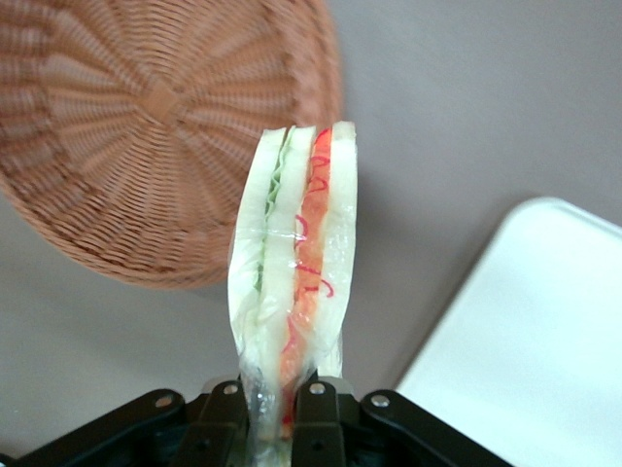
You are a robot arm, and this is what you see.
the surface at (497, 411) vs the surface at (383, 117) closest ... the surface at (383, 117)
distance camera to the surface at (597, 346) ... 33.7 centimetres
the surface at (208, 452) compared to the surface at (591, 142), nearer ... the surface at (208, 452)
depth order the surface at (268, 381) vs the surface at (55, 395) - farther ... the surface at (55, 395)
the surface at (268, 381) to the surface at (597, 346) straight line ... 34.4 centimetres
